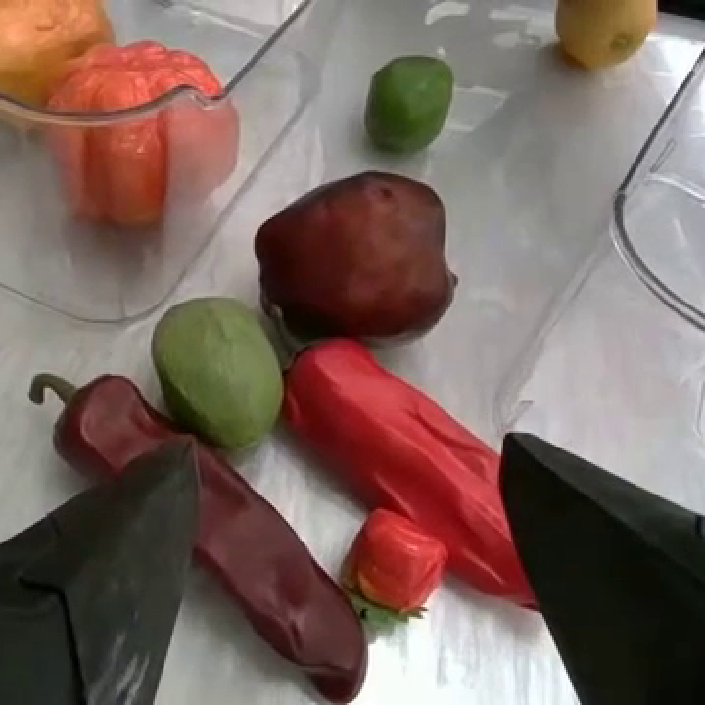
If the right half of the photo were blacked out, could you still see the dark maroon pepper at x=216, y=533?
Yes
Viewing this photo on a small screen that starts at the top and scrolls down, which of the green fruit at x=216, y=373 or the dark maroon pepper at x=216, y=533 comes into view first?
The green fruit
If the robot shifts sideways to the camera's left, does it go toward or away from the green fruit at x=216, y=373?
Toward
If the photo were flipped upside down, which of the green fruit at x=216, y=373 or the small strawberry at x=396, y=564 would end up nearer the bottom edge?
The green fruit
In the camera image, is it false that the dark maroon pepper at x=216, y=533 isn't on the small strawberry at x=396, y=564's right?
No
